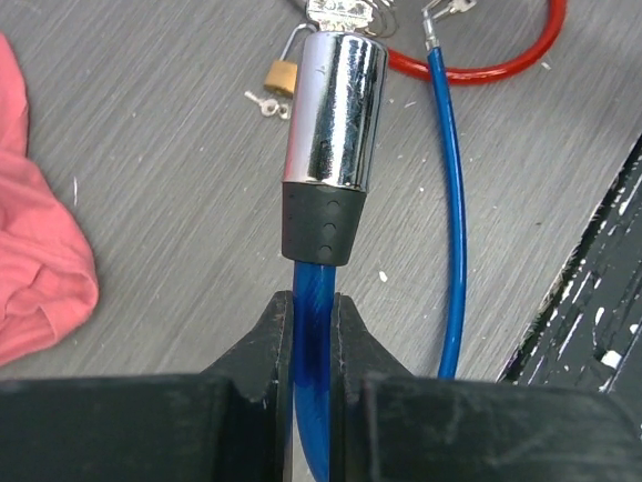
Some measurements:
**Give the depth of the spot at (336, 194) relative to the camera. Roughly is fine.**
Around 11 centimetres

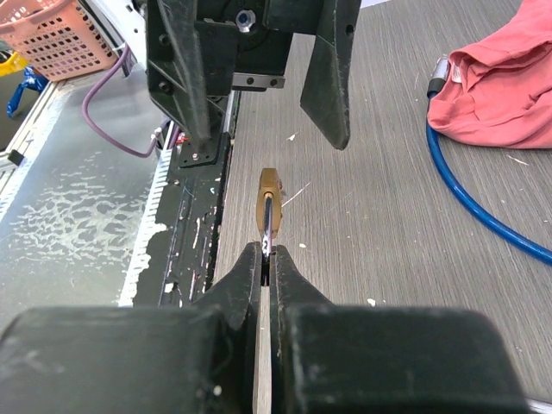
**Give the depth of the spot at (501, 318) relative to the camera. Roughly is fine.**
Around 31 centimetres

